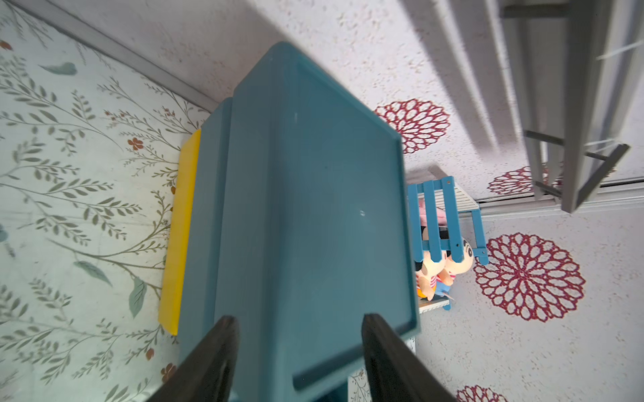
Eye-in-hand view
Q: What forward distance along the gripper's pointing direction separates the fingertips from the yellow board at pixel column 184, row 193?
A: 16 centimeters
Q: How far is the yellow board laterally from where the fingertips are?
A: left 13 centimeters
